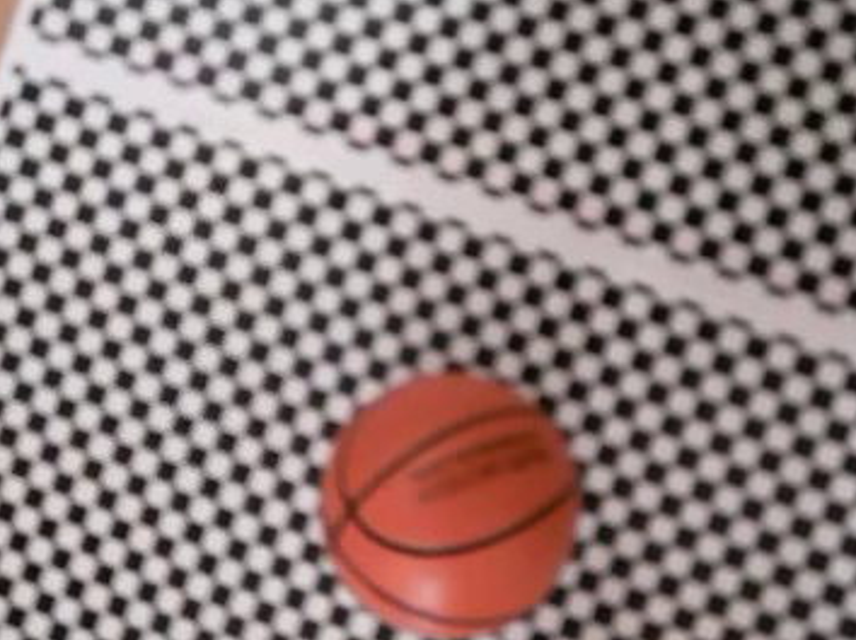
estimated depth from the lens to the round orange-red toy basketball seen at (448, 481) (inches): 6
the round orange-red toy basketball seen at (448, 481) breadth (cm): 5
